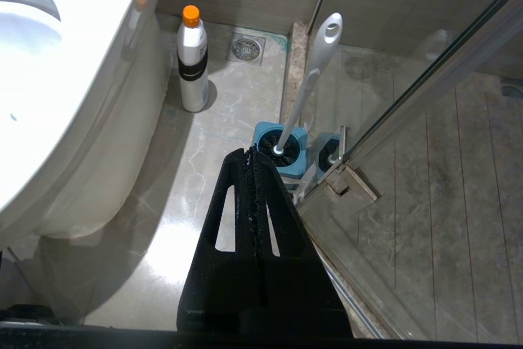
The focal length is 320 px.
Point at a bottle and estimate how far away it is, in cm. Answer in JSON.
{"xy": [192, 58], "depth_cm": 64.2}
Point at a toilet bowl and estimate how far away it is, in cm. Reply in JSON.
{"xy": [1, 96], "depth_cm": 49.7}
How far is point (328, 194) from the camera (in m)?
0.47
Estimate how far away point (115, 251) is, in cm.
66.5
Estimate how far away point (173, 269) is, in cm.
65.3
